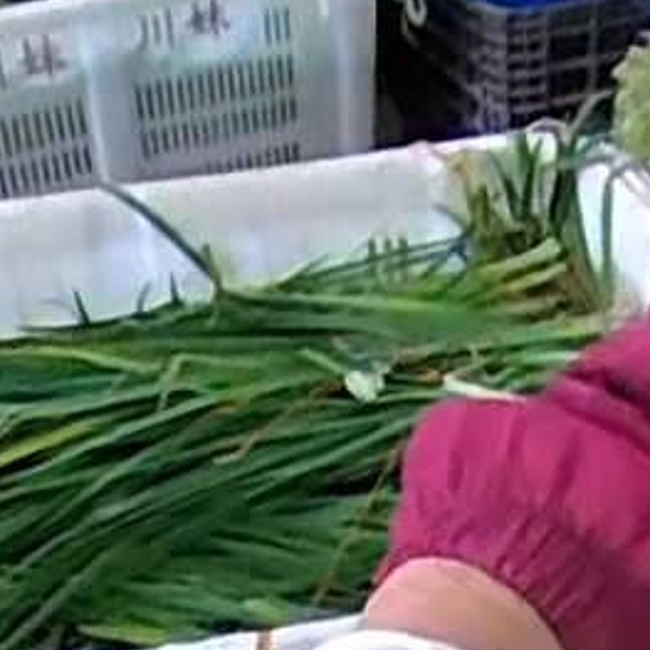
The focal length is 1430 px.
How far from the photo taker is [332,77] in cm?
138.4

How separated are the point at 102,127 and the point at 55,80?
0.254ft

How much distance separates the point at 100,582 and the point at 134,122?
0.656 meters

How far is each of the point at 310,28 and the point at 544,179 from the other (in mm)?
476

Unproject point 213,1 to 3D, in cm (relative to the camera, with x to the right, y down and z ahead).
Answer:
(-10.1, -29.5, 128.7)

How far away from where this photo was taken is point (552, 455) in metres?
0.292

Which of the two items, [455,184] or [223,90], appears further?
[223,90]

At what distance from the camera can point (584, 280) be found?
3.045ft

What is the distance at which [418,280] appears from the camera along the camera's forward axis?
957 mm

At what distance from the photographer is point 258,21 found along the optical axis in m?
1.301

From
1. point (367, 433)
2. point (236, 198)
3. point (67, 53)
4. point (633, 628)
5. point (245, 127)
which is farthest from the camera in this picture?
point (245, 127)

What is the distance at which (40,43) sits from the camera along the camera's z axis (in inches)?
46.86

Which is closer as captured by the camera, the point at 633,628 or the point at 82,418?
the point at 633,628

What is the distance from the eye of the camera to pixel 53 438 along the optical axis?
2.624 ft

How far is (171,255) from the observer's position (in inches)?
36.77

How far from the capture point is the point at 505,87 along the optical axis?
137.1cm

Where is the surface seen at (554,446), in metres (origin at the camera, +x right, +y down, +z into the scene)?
(0.047, 0.025, 0.293)

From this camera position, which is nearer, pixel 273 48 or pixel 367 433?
pixel 367 433

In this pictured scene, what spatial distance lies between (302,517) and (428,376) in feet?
0.380

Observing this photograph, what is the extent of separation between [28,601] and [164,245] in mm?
279

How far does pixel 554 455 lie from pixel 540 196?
0.653 metres

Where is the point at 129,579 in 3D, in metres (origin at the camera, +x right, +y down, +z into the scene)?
(-0.101, 0.131, 0.742)

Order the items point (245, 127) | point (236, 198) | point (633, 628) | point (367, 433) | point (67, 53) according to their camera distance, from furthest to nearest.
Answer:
1. point (245, 127)
2. point (67, 53)
3. point (236, 198)
4. point (367, 433)
5. point (633, 628)
